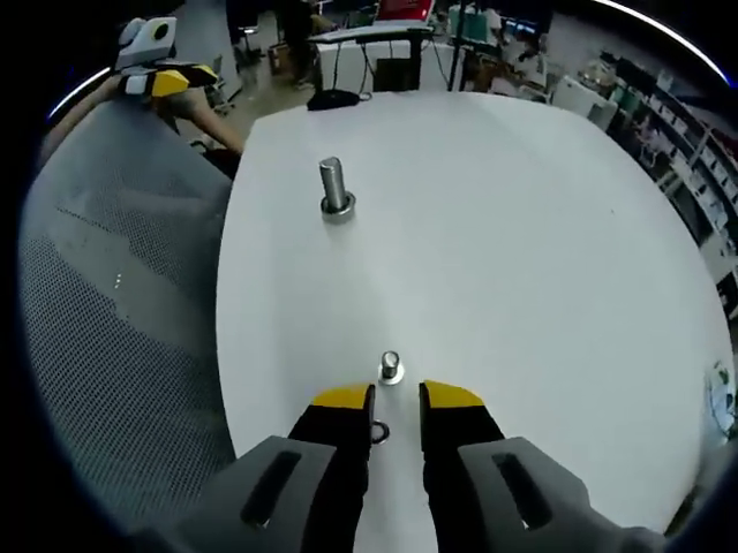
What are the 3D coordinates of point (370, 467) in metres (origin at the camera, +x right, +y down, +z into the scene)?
(-0.009, 0.142, 0.141)

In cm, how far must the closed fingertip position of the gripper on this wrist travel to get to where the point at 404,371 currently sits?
5.5

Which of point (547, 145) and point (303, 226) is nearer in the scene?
point (303, 226)

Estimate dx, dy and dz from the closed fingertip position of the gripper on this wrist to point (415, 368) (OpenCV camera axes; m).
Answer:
(0.014, 0.016, 0.053)

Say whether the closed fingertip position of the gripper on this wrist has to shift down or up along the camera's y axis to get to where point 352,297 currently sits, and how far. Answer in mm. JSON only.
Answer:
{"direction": "up", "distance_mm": 37}

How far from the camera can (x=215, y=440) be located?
0.474ft

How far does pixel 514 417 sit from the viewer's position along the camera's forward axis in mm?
155

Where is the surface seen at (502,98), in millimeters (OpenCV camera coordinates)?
(362, -543, 528)

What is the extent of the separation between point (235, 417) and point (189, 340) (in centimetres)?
9.4

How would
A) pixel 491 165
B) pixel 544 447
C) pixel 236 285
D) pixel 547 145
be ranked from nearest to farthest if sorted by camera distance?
pixel 544 447, pixel 236 285, pixel 491 165, pixel 547 145

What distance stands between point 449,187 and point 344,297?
0.628 ft

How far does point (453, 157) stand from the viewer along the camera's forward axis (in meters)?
0.324

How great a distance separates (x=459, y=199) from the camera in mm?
274

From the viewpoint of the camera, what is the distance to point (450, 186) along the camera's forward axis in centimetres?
28.7

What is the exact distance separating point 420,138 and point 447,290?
0.901 ft

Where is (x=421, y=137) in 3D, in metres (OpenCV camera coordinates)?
(0.063, -0.230, 0.353)

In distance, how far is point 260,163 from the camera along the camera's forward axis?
0.331m

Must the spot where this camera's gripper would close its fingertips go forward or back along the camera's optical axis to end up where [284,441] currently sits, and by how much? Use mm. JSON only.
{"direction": "back", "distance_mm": 68}

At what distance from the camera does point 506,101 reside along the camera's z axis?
0.513m

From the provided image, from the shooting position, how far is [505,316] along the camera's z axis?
201 millimetres

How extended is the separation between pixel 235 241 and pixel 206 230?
0.064m

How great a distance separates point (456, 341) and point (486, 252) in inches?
3.96

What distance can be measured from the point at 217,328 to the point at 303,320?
0.094 metres

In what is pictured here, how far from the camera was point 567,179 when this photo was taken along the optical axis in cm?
31.9

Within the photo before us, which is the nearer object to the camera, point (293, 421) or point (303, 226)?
point (293, 421)

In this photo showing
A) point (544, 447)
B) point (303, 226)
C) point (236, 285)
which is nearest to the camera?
point (544, 447)

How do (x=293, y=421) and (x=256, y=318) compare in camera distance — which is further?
(x=256, y=318)
